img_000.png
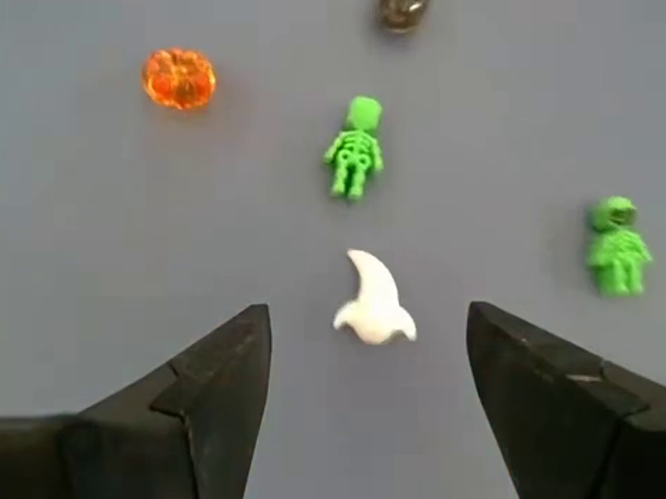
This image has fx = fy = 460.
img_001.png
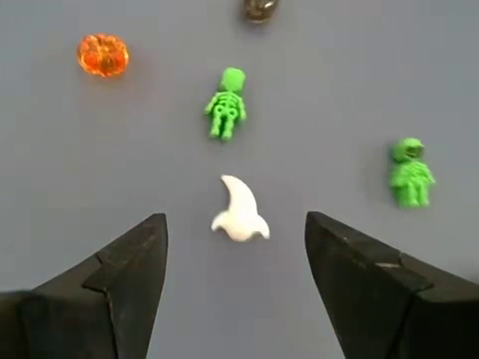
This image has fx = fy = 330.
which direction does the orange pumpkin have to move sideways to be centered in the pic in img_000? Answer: right
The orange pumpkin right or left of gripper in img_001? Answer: left
